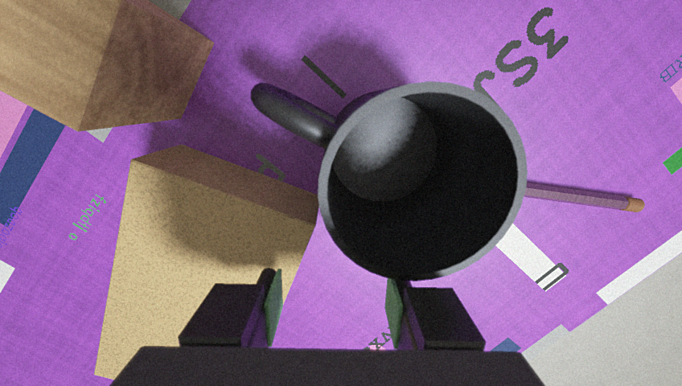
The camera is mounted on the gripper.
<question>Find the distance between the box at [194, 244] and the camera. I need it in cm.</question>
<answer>14.1 centimeters</answer>
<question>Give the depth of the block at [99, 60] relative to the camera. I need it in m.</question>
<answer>0.091 meters</answer>
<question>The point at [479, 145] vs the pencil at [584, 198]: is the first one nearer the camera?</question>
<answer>yep</answer>
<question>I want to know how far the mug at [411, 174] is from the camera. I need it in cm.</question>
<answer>17.5 centimeters</answer>
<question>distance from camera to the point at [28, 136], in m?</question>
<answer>0.167 meters</answer>
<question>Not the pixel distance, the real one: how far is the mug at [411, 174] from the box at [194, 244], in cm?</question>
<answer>12.8 centimeters</answer>
